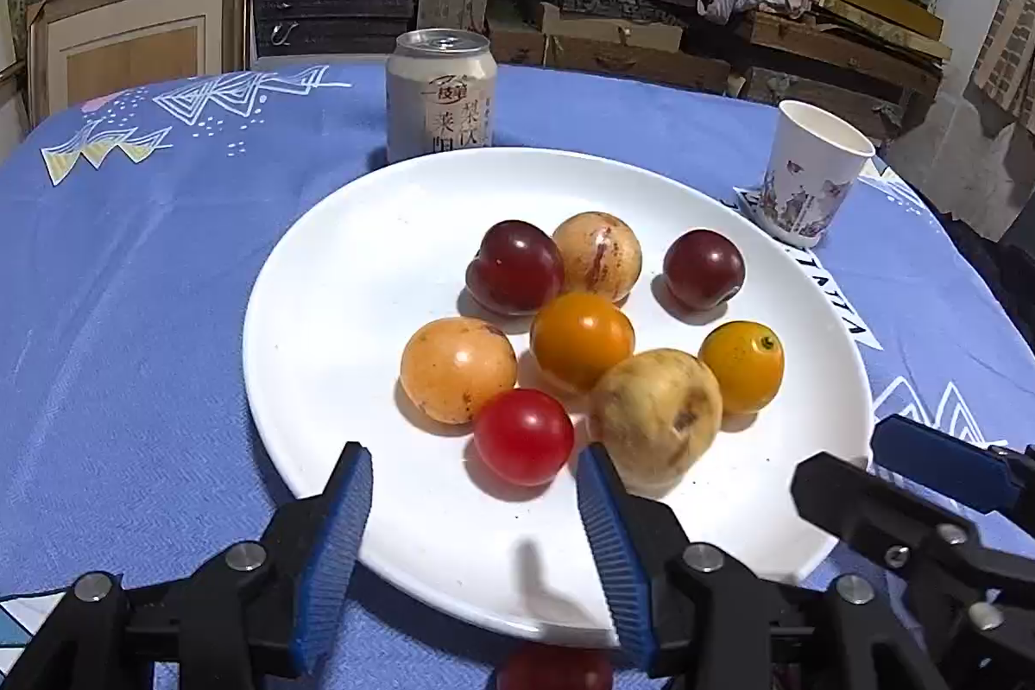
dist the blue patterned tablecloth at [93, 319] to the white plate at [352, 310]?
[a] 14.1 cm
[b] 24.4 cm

[a] 14.1 cm

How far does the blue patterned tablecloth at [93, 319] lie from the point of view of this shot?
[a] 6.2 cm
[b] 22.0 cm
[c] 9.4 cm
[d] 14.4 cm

[b] 22.0 cm

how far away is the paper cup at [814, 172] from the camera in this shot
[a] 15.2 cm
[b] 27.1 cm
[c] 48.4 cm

[b] 27.1 cm

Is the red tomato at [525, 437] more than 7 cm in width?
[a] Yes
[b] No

[b] No

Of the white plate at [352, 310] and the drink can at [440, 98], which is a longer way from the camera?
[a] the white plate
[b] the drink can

[b] the drink can

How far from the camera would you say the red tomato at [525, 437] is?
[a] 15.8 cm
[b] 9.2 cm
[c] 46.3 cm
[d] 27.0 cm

[a] 15.8 cm

